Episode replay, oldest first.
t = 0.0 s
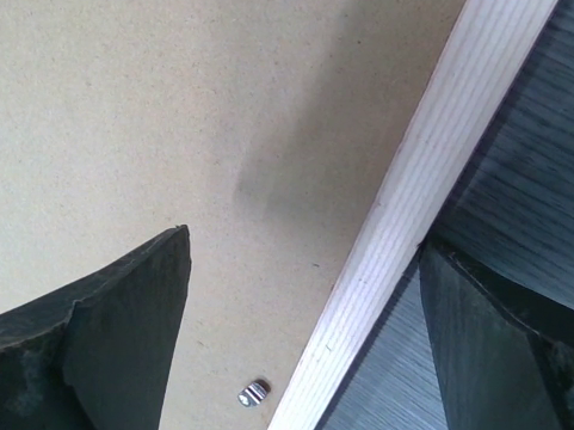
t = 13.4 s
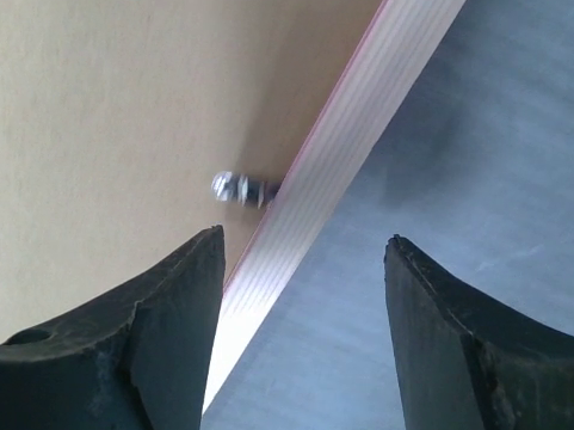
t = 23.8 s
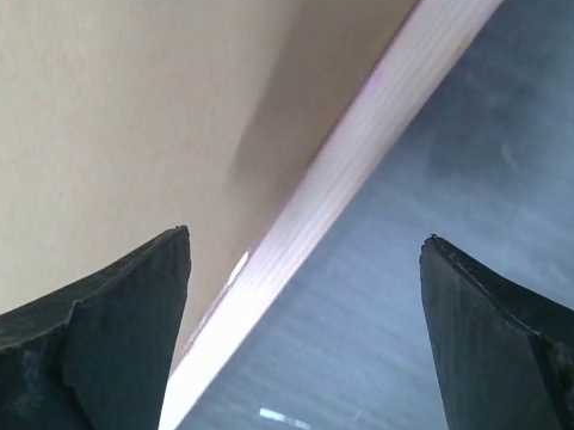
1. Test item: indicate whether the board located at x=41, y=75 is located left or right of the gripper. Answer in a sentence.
The side of the gripper that the board located at x=41, y=75 is on is the left.
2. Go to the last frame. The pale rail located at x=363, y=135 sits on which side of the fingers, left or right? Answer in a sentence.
The side of the gripper that the pale rail located at x=363, y=135 is on is the right.
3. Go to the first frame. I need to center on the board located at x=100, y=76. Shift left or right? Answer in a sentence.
For alignment with the board located at x=100, y=76, the direction of travel is left.
